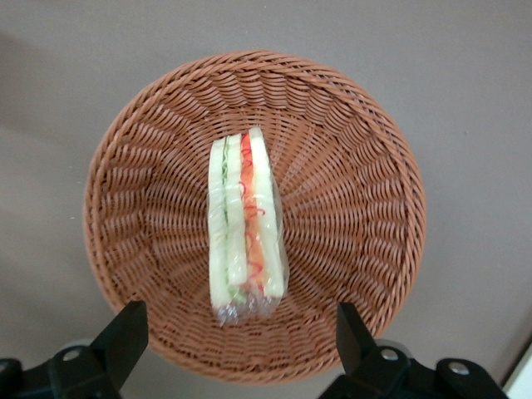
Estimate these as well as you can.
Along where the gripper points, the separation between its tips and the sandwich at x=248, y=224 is 7 cm.
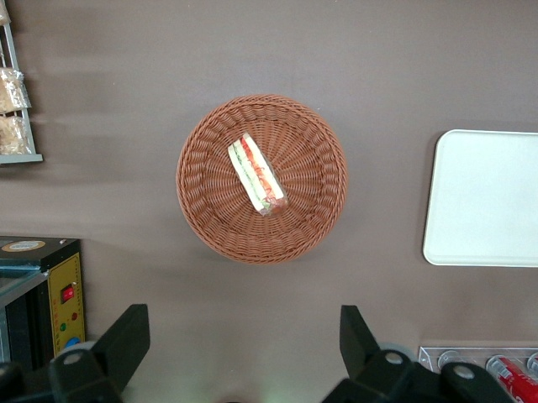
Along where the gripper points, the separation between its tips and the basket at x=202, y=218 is 42 cm.
